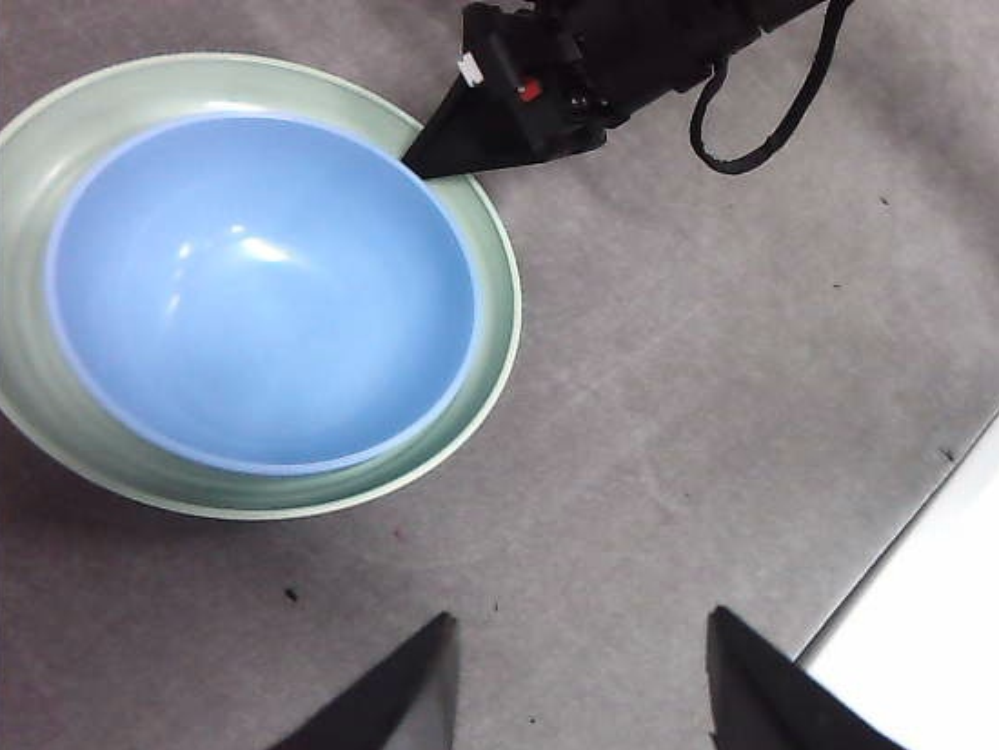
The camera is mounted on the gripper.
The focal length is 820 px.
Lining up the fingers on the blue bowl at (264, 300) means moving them 129 mm to the left and 7 mm up.
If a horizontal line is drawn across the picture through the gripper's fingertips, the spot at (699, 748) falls below it.
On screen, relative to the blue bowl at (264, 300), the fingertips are lower.
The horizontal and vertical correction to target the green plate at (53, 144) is 195 mm to the left and 65 mm up.
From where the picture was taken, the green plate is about 302 mm away.
